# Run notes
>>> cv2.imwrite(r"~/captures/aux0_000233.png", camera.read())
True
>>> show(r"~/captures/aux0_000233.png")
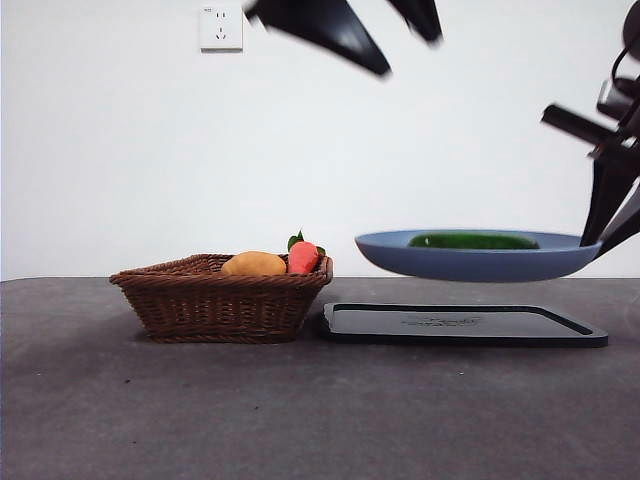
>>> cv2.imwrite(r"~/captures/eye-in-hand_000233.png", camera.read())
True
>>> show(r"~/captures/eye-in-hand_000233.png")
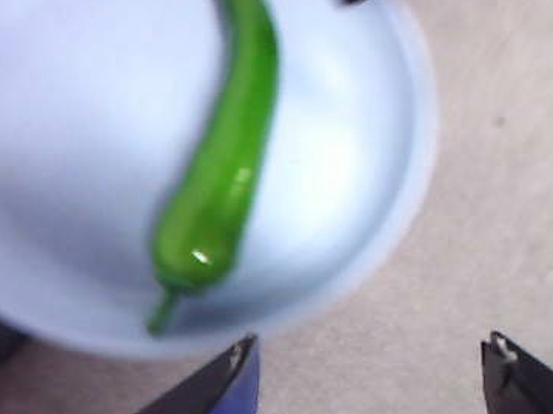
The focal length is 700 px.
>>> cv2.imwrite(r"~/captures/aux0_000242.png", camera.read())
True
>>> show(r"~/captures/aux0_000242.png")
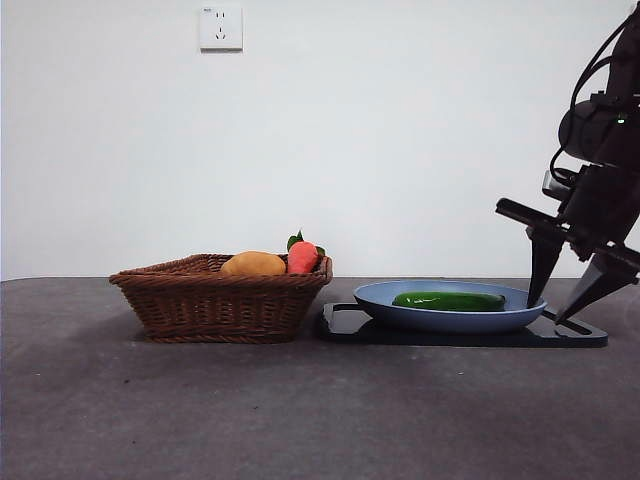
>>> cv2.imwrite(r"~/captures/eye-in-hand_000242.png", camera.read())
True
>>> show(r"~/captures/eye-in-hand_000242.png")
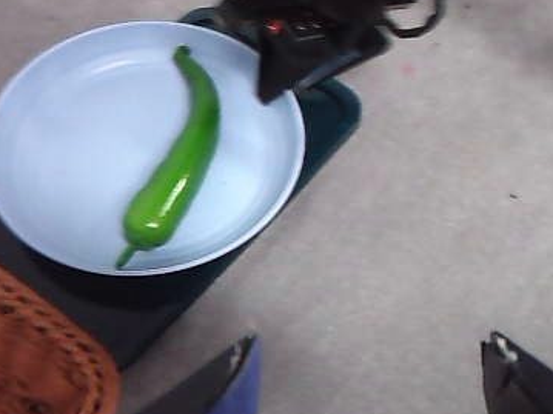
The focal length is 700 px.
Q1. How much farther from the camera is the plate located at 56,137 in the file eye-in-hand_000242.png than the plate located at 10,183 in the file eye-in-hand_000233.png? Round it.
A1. 0.21 m.

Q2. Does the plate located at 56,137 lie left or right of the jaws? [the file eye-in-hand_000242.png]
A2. Left.

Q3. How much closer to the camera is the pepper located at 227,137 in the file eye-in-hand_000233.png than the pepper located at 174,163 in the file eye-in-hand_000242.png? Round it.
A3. 0.19 m.

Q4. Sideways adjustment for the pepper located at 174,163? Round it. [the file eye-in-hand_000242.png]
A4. 0.13 m to the left.

